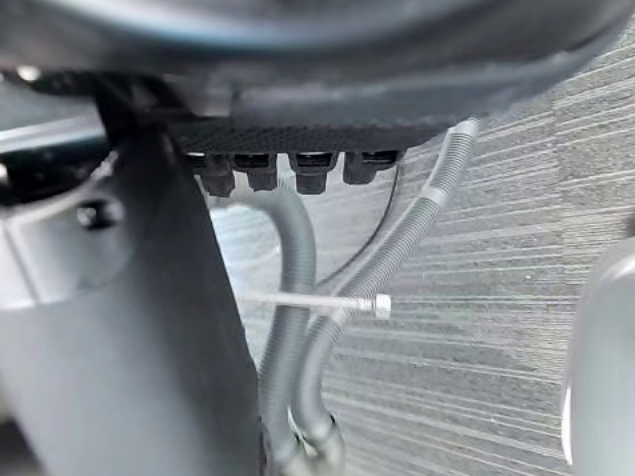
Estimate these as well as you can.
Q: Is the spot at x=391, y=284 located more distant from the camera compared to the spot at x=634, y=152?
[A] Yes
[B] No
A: A
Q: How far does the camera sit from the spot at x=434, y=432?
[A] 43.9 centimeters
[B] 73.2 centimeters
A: B
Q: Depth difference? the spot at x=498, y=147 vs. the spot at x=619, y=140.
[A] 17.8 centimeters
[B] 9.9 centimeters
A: B
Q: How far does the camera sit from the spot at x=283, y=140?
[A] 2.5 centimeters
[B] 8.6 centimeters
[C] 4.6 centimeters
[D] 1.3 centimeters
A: B
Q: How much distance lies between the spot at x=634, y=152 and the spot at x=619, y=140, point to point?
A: 2.2 centimeters
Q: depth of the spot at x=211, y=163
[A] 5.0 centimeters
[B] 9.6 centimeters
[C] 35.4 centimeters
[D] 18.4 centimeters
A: B
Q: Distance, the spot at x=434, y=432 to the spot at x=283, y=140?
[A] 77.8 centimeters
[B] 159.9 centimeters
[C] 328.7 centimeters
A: A
